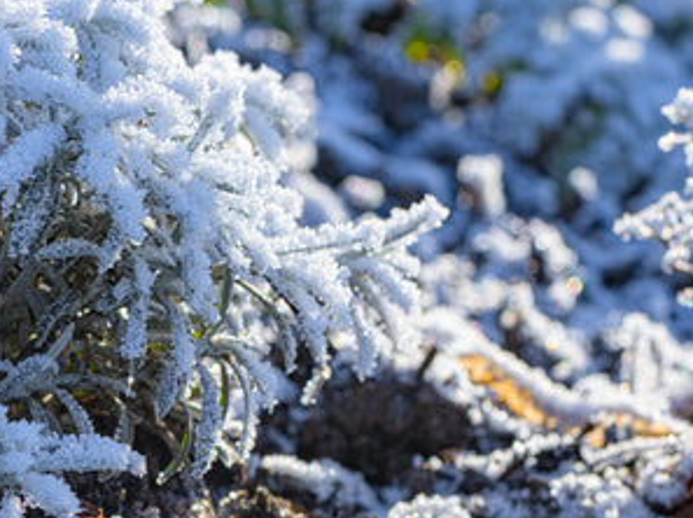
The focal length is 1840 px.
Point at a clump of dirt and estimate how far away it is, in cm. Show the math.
Location: (383, 428)
Endpoints: (297, 435), (467, 418)
Apparent span = √((467 - 297)² + (435 - 418)²) = 171 px
Actual span ≈ 6.5 cm
Distance = focal length × actual span / apparent span = 1840 × 6.5 / 171 = 69.9 cm
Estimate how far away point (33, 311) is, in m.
0.580
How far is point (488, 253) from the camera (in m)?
0.913
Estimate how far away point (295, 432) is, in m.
0.697
